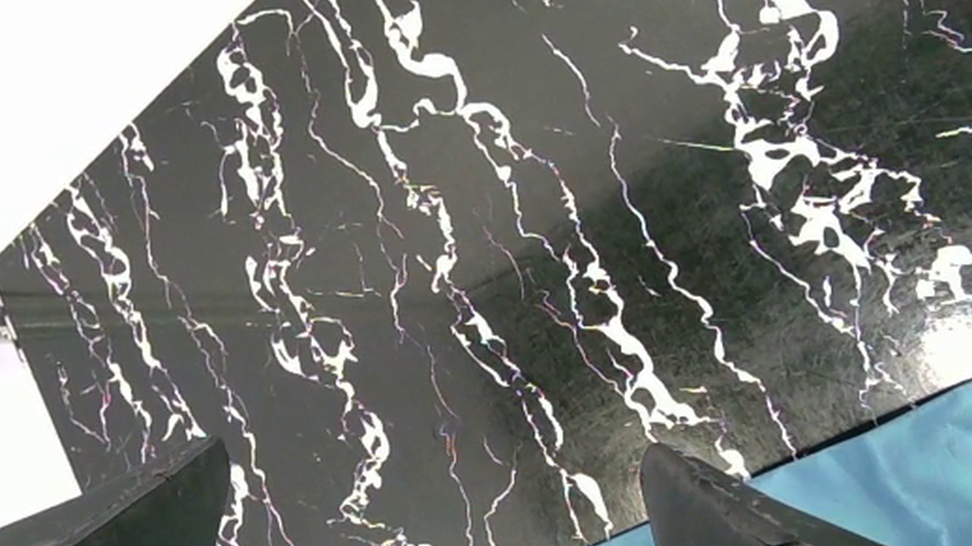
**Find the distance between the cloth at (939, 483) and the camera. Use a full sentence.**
The cloth at (939, 483) appears at a camera distance of 0.297 metres.

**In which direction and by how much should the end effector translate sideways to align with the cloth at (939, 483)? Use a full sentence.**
The left/right displacement of the cloth at (939, 483) relative to the tool tip is 0.204 metres to the right.

